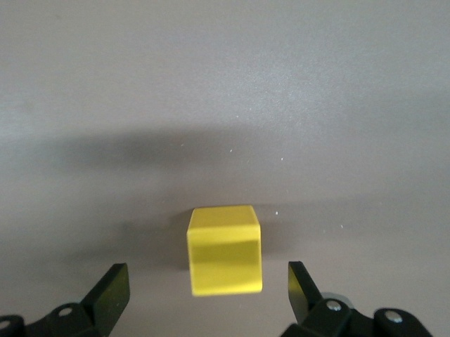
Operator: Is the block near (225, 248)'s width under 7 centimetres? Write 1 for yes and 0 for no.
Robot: 1
